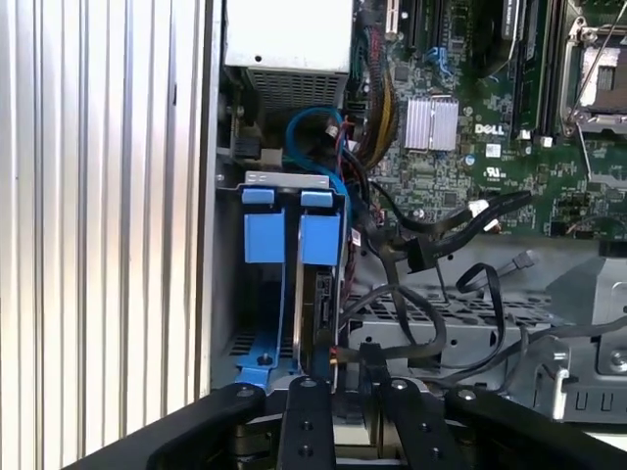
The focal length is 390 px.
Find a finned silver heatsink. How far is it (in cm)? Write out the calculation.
Location: (434, 115)
Edge pixels: (430, 149), (432, 97)
Apparent span = √((432 − 430)² + (149 − 97)²) = 52 px
True span ≈ 4.4 cm
Depth = focal length × true span ÷ apparent span = 390 × 4.4 ÷ 52 = 33.0 cm
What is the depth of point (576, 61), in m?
0.333
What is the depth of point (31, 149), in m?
0.347
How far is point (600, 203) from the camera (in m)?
0.347
